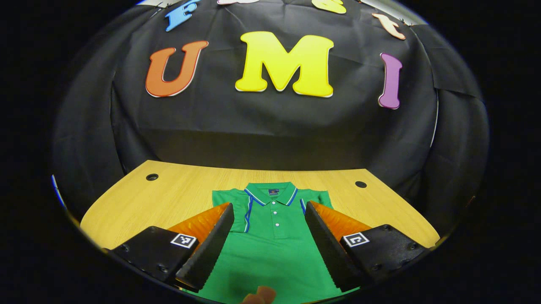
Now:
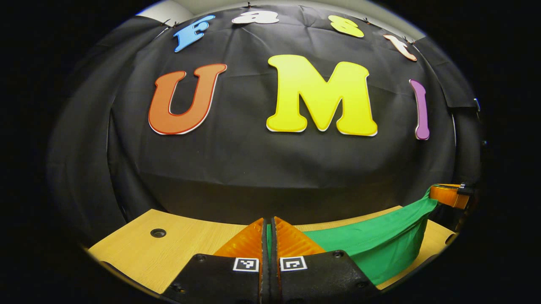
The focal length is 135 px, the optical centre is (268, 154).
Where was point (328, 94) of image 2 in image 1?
[287, 62]
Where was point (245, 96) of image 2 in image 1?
[220, 66]
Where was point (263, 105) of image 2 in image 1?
[235, 72]
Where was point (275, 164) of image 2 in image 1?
[239, 115]
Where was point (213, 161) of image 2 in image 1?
[195, 114]
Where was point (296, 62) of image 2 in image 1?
[264, 37]
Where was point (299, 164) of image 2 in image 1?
[258, 115]
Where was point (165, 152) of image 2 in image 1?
[160, 112]
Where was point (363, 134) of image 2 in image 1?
[318, 94]
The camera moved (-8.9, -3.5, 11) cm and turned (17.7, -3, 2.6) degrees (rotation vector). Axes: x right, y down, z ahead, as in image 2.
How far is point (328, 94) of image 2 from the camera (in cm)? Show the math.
Same point in image 1: (287, 62)
Lens distortion: too large to triangulate
Depth by eye ≈ 30.4 cm
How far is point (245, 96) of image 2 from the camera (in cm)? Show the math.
Same point in image 1: (220, 66)
Lens distortion: too large to triangulate
Depth by eye ≈ 31.0 cm
